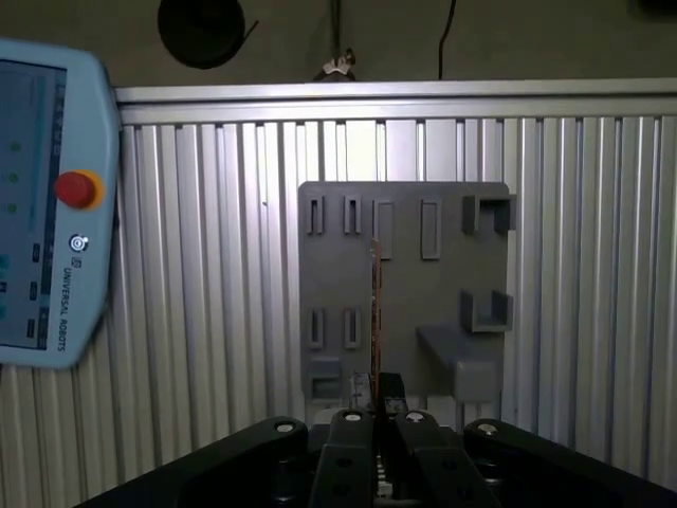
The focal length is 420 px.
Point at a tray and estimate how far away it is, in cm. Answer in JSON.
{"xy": [444, 275], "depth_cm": 41.4}
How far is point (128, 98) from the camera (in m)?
0.401
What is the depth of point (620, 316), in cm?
42.7
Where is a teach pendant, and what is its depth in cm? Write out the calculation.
Pixel: (42, 212)
Endpoints: (59, 47), (59, 368)
Span in pixels = 368 - 47 = 321 px
Actual span ≈ 29.2 cm
Distance from the camera = focal length · actual span / span in pixels = 420 · 29.2 / 321 = 38.2 cm
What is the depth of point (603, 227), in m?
0.420
